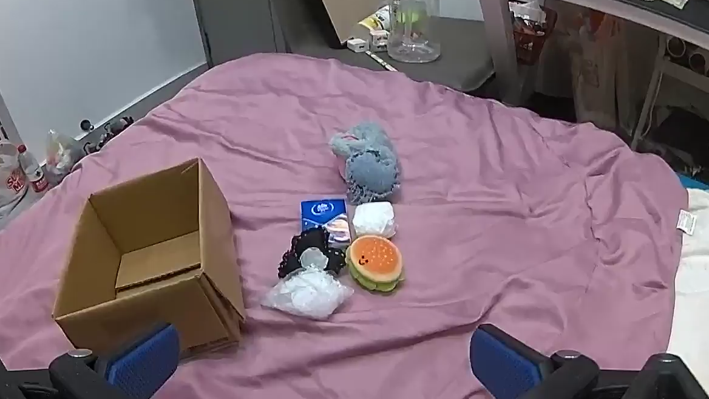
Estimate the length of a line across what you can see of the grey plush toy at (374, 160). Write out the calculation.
True span ≈ 7.2 cm
Endpoints: (341, 172), (396, 153)
Span in the image = √((396 − 341)² + (172 − 153)²) = 58 px
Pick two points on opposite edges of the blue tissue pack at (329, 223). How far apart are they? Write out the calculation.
True span ≈ 5.3 cm
Endpoints: (301, 223), (349, 223)
Span in the image = 349 − 301 = 48 px
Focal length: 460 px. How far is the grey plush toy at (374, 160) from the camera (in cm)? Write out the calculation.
Depth = focal length × true span ÷ span in the image = 460 × 7.2 ÷ 58 = 57.1 cm
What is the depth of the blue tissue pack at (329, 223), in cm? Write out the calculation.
Depth = focal length × true span ÷ span in the image = 460 × 5.3 ÷ 48 = 50.8 cm
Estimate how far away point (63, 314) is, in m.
0.358
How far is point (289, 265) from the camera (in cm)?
46.5
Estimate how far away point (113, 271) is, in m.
0.505
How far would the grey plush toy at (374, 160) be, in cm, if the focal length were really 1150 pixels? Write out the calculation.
Depth = focal length × true span ÷ span in the image = 1150 × 7.2 ÷ 58 = 142.8 cm
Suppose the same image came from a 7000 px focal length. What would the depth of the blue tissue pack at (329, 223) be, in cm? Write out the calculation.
Depth = focal length × true span ÷ span in the image = 7000 × 5.3 ÷ 48 = 772.9 cm
